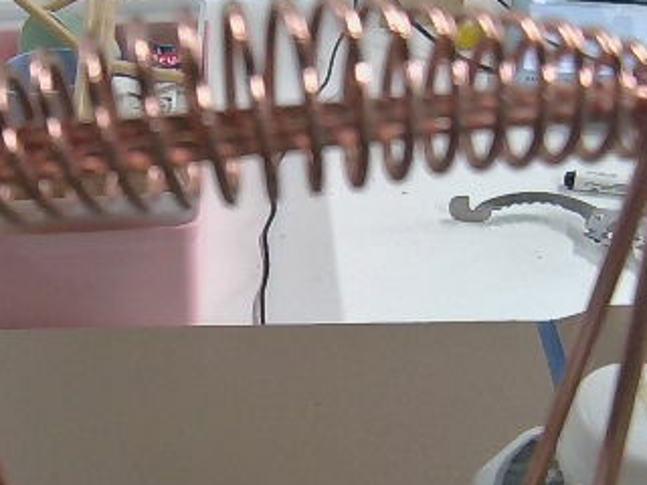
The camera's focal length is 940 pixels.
[request] Next, the distance between the point at (x=381, y=207) and the point at (x=583, y=289).
Options: 8.4 centimetres | 18.3 centimetres
[reply] 18.3 centimetres
[request] Find the depth of the point at (x=51, y=473).
Options: 26.9 centimetres | 45.3 centimetres
[reply] 45.3 centimetres
[request] distance camera the point at (x=536, y=49)
Options: 9.5 centimetres | 41.7 centimetres | 19.9 centimetres
[reply] 9.5 centimetres
[request] Which object, the point at (x=130, y=180) or the point at (x=559, y=469), has more distance to the camera?
Options: the point at (x=130, y=180) | the point at (x=559, y=469)
[reply] the point at (x=559, y=469)
[request] depth from camera for the point at (x=405, y=225)
Options: 78.9 centimetres | 49.4 centimetres
[reply] 78.9 centimetres
[request] What is the depth value of the point at (x=381, y=207)?
Options: 81.0 centimetres | 43.1 centimetres
[reply] 81.0 centimetres
